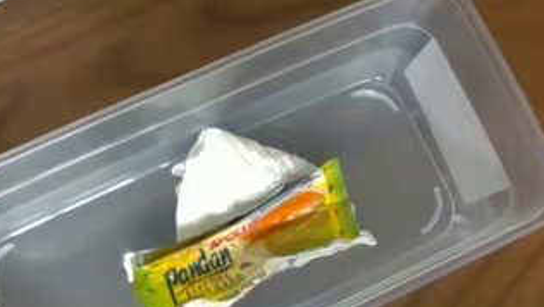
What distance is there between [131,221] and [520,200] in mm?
235

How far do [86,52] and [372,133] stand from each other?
0.646 feet

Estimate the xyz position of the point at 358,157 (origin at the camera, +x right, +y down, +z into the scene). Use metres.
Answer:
(0.056, 0.004, 0.367)

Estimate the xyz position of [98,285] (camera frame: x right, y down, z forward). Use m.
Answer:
(-0.108, 0.082, 0.339)

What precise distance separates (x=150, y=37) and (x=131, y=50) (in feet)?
0.052

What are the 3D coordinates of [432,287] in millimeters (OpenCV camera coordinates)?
(102, 85, 352)

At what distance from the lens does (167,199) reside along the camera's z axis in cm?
35.2

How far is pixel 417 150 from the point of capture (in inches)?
14.53

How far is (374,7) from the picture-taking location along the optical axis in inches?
12.72

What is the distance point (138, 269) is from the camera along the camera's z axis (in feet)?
0.979

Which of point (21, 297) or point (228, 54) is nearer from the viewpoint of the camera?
point (21, 297)

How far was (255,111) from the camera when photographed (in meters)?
0.365

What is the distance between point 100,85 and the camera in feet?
1.220

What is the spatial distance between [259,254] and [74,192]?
0.125 metres

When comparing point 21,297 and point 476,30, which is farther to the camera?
point 21,297

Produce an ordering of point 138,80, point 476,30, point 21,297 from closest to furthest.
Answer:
1. point 476,30
2. point 21,297
3. point 138,80

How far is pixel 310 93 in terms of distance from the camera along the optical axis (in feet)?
1.220

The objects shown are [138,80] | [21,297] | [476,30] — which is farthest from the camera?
[138,80]

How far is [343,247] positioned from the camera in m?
0.320

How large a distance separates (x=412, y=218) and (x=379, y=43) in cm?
11.1

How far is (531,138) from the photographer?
0.283 m

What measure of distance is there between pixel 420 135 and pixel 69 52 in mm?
239
